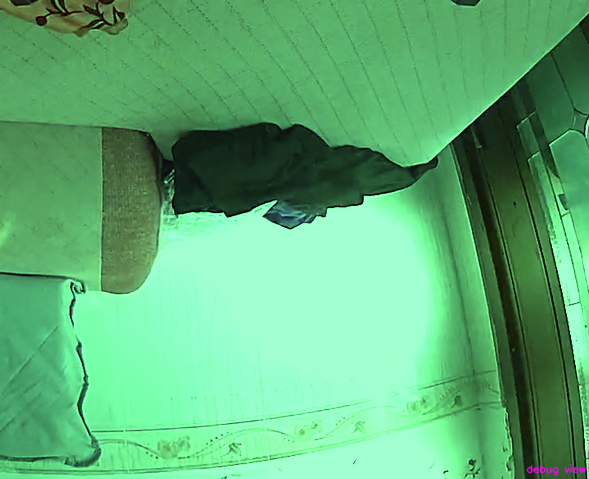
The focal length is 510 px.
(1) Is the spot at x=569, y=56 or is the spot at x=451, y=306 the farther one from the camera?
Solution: The spot at x=451, y=306
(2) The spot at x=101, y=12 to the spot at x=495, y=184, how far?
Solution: 108.6cm
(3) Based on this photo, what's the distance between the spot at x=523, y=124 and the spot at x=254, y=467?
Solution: 100.6cm
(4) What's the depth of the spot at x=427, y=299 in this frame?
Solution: 129.4cm
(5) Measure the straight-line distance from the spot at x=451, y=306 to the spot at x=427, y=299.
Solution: 8.1cm
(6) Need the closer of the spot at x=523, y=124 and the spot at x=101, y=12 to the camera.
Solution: The spot at x=101, y=12
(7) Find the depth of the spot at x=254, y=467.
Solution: 102.2cm
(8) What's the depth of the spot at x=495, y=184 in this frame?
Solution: 123.5cm
